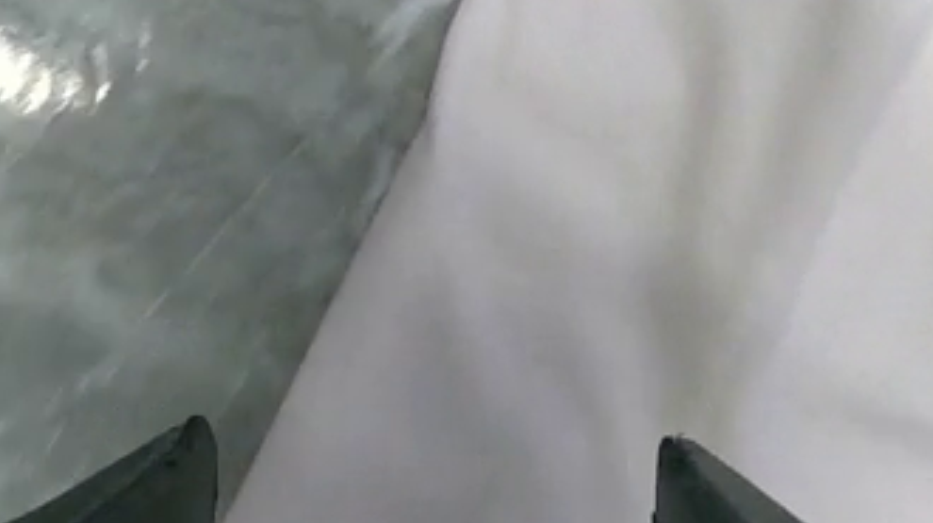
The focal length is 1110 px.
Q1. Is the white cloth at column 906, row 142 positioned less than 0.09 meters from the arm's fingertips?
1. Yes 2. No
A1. 2

